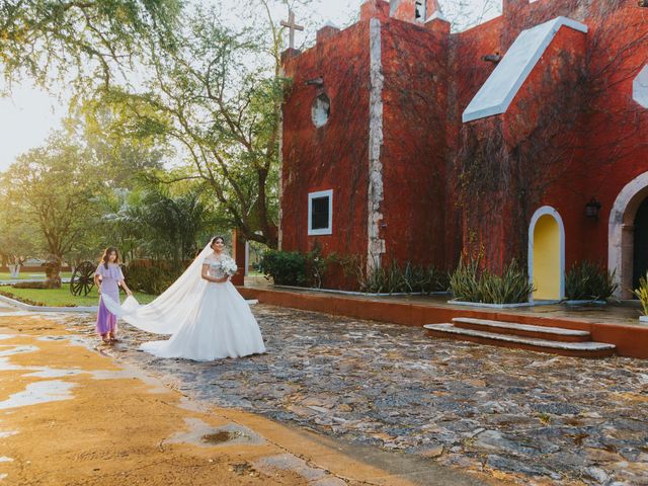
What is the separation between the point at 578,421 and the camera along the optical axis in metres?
4.27

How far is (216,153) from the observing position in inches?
704

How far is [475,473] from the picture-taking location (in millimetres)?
3217

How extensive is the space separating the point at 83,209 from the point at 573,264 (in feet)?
60.4

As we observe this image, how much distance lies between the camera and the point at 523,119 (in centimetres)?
1055

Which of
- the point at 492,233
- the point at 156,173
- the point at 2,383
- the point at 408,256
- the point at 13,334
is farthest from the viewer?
the point at 156,173

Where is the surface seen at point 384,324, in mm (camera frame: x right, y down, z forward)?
(1203, 1628, 10602)

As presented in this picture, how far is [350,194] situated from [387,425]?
1033cm

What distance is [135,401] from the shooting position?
464 cm

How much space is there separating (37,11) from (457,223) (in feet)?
34.2

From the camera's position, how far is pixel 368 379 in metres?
5.72

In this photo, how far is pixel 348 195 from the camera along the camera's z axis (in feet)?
46.6

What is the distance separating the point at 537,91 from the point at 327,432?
9278 mm

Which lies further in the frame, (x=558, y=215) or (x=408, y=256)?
(x=408, y=256)

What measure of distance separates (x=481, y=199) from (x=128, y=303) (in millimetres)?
6798

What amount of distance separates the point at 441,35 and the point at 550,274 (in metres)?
7.13

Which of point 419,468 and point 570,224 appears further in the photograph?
point 570,224

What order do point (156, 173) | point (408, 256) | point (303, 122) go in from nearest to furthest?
point (408, 256) → point (303, 122) → point (156, 173)

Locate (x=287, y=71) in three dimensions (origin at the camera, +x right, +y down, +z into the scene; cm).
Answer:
(-120, -556, 1719)

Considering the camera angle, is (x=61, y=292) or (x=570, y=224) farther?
(x=61, y=292)

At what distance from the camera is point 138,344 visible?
8.05 m

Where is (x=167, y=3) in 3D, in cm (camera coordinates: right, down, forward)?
(-280, -429, 952)

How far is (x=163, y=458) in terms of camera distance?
3262mm
